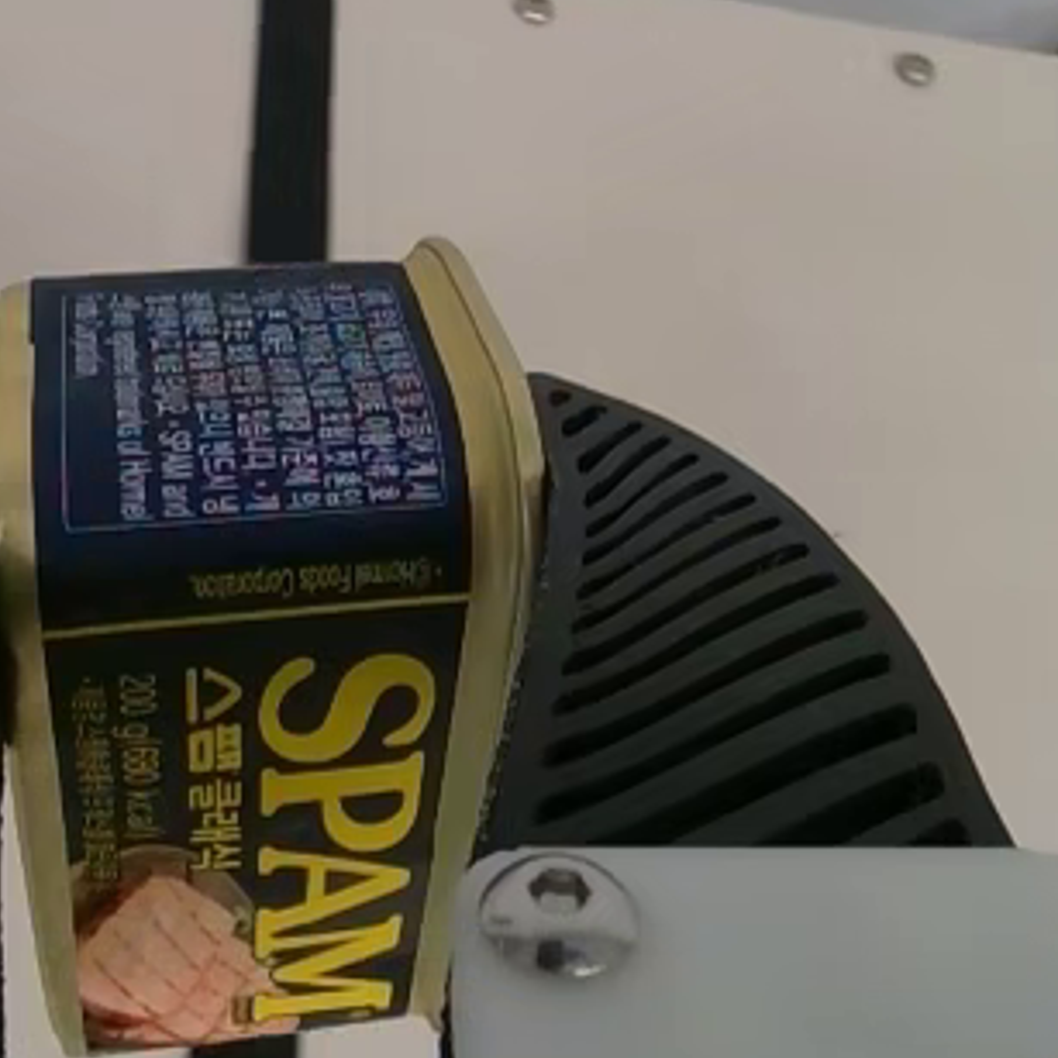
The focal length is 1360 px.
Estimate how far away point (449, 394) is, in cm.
11.6
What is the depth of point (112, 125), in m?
0.39
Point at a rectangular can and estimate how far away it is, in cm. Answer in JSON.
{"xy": [263, 477], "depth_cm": 10.9}
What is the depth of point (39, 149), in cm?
37.8
